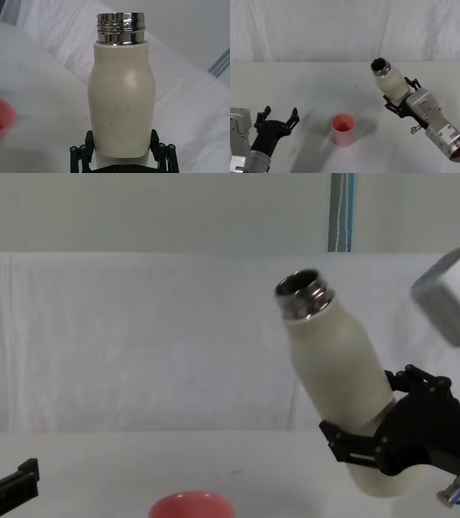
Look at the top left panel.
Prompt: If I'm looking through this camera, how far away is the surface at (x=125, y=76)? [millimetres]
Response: I'd estimate 109 millimetres.

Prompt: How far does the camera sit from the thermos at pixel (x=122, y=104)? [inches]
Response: 4.5 inches or so.

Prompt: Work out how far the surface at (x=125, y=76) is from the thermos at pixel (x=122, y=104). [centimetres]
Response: Around 2.3 centimetres, point to point.

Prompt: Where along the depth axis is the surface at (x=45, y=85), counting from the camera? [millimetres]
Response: 440 millimetres or so.

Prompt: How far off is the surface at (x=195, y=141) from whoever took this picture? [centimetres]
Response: 51.8 centimetres from the camera.

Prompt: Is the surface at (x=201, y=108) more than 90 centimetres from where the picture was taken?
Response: no

